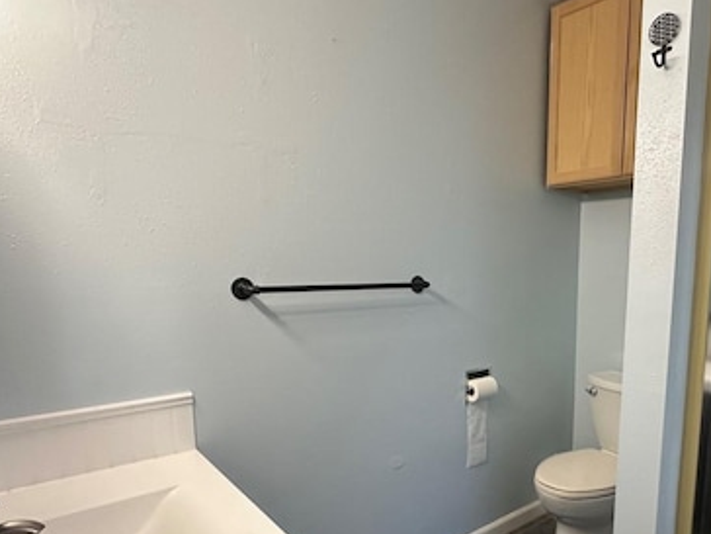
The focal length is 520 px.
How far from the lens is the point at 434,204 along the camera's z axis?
6.26 feet

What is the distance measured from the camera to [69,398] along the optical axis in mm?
1326

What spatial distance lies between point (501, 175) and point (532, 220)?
0.86 feet

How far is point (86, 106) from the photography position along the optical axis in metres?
1.38

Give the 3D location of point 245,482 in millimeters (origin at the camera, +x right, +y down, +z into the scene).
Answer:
(-315, 642, 1542)

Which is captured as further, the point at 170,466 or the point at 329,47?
the point at 329,47

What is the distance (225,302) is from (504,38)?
4.83ft

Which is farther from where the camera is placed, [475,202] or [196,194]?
[475,202]

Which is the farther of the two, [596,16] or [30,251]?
[596,16]

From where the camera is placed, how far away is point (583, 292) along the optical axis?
7.71 feet

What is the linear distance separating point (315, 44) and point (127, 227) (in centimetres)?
76

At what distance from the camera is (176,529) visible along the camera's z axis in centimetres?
107

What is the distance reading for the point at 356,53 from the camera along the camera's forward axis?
1744mm

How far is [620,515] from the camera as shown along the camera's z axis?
4.15 feet

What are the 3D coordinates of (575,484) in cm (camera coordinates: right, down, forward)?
(81, 80, 171)

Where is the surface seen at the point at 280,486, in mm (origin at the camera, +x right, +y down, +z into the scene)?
(-223, 686, 1599)

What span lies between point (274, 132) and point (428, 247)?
65 centimetres

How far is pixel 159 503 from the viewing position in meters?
1.17

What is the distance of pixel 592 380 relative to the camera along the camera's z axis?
2102 millimetres

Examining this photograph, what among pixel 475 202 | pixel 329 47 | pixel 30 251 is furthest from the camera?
pixel 475 202

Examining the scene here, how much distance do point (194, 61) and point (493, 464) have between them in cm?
178

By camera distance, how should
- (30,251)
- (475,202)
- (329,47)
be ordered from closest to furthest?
(30,251), (329,47), (475,202)

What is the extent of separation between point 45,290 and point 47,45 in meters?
0.53
